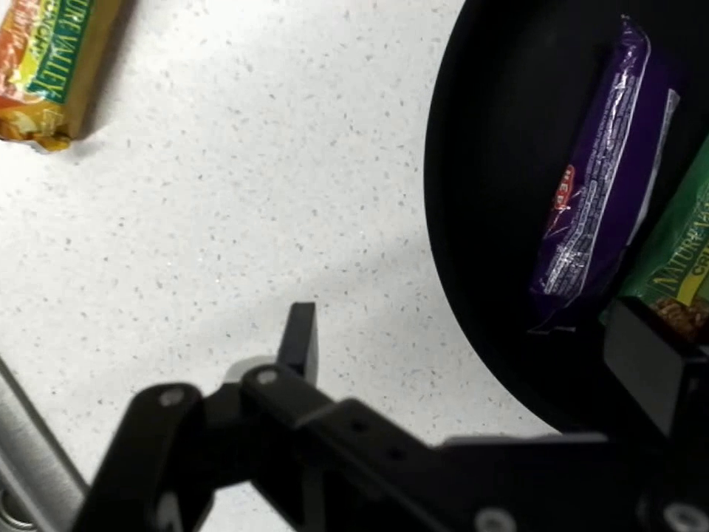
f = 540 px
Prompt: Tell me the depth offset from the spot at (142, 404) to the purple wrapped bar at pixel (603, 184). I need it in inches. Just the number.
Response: 5.3

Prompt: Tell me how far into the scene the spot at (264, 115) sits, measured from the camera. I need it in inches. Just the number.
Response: 10.6

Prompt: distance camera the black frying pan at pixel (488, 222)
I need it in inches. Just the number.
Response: 10.6

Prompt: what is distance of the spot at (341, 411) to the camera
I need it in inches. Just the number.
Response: 3.7

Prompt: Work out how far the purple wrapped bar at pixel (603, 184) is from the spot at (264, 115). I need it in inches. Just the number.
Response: 6.4

